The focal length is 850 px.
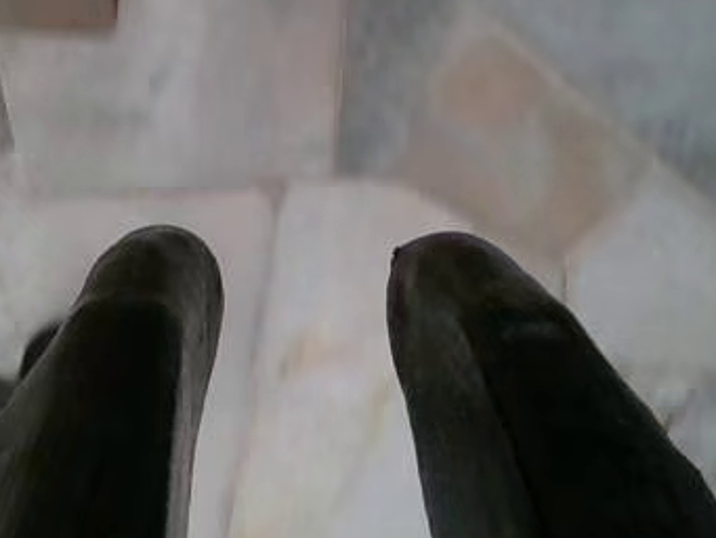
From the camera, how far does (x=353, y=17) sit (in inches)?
24.71

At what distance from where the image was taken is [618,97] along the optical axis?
0.672 metres

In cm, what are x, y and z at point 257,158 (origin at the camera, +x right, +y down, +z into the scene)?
(-7.8, -8.3, 62.5)

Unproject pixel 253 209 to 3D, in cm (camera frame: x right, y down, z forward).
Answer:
(-8.1, -4.5, 62.7)

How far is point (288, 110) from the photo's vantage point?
626mm

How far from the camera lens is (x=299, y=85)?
625 mm

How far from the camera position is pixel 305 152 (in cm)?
63.1

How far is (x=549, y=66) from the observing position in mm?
659

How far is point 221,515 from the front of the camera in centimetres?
64.2

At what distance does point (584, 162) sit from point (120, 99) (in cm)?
35.9

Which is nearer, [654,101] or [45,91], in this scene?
[45,91]

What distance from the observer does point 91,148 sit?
1.965 feet

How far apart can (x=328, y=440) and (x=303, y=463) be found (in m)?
0.026

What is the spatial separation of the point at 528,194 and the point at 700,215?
0.139m

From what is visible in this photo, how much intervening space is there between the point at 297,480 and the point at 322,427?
1.74 inches

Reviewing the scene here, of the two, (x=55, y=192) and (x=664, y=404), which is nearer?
(x=55, y=192)

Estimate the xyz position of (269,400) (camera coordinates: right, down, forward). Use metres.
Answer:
(-0.069, 0.099, 0.641)

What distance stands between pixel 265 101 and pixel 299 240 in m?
0.108

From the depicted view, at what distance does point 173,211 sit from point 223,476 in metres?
0.204

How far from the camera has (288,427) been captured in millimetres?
645
